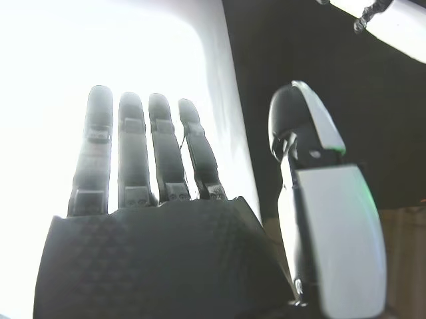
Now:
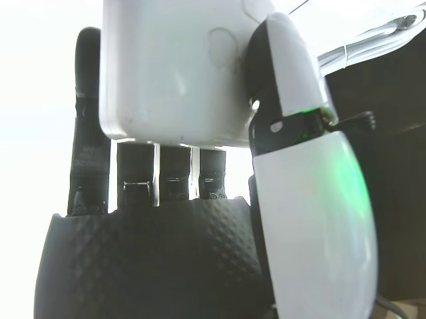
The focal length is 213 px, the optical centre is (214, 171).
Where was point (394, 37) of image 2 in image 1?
out of view
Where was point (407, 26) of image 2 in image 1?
out of view
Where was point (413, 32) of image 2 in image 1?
out of view
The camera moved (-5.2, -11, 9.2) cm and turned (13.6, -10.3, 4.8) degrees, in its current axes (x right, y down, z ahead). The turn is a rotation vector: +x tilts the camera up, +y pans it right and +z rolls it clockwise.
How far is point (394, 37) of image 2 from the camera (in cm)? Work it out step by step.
Match in image 1: out of view, so can't triangulate
Depth ≈ 25.6 cm
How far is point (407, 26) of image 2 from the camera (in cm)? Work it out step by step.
Match in image 1: out of view, so can't triangulate
Depth ≈ 24.9 cm
